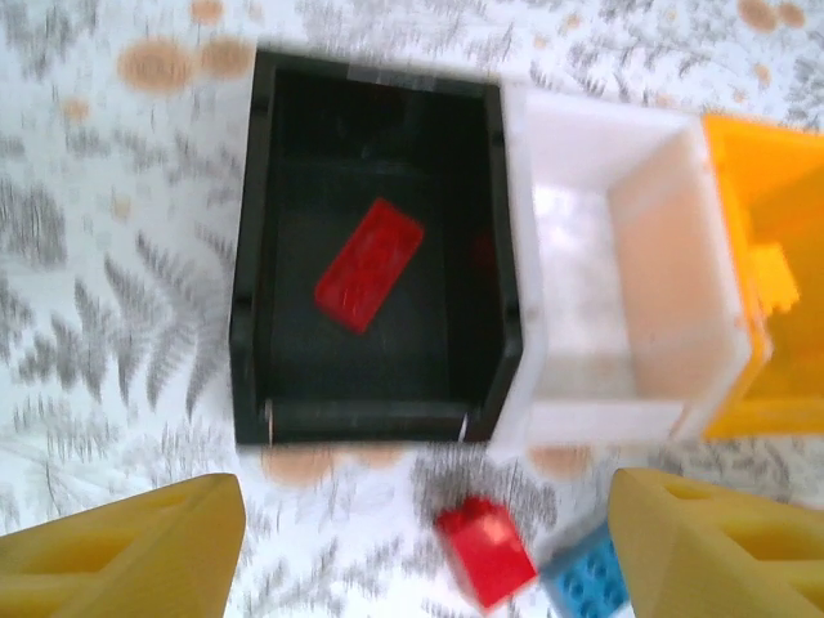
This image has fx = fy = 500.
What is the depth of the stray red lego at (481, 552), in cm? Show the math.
Real size ≈ 3.3 cm
Edge pixels: (458, 564), (519, 534)
Size in the image = √((519 - 458)² + (564 - 534)²) = 68 px
Depth = focal length × real size / size in the image = 500 × 3.3 / 68 = 24.3 cm
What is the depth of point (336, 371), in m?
0.271
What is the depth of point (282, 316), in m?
0.272
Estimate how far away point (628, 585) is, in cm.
8.7
